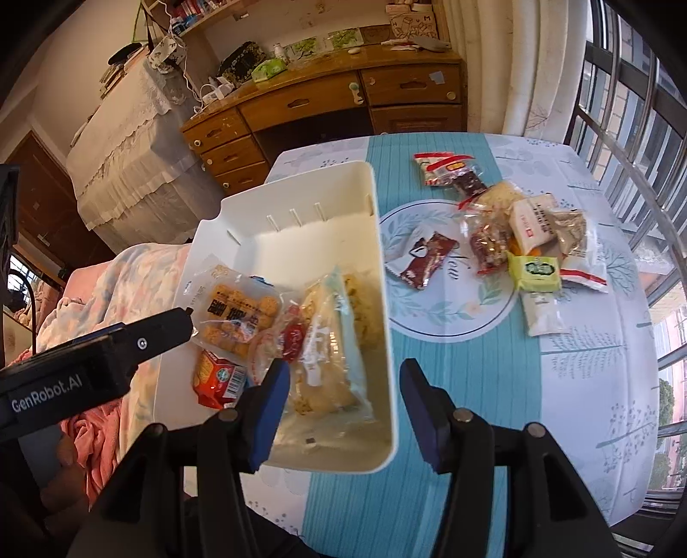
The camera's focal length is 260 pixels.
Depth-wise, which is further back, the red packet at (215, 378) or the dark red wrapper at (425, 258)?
the dark red wrapper
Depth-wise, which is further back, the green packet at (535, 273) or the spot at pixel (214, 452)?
the green packet at (535, 273)
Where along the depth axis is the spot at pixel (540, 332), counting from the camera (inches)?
8.5in
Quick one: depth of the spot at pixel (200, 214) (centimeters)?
122.6cm
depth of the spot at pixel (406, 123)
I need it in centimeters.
78.8cm
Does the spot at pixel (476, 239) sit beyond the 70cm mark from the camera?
no
